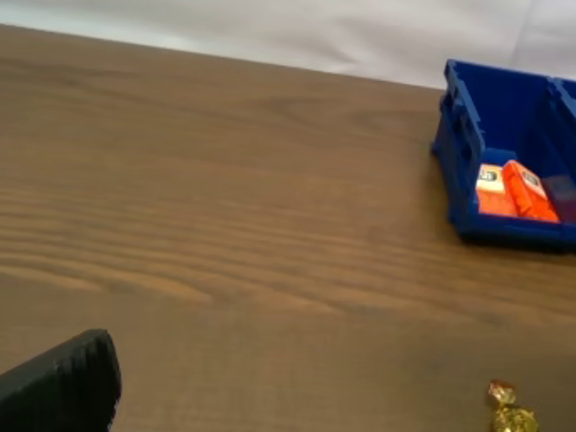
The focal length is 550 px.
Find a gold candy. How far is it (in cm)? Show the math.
Position in the image: (513, 419)
Endpoints: (492, 426), (536, 422)
Size in pixels = sqrt((536 - 492)**2 + (426 - 422)**2) = 44 px
Real size ~ 2.2 cm
Depth = focal length * real size / size in pixels = 550 * 2.2 / 44 = 27.5 cm
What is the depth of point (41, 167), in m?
0.390
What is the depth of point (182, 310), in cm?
30.6
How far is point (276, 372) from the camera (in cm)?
28.4
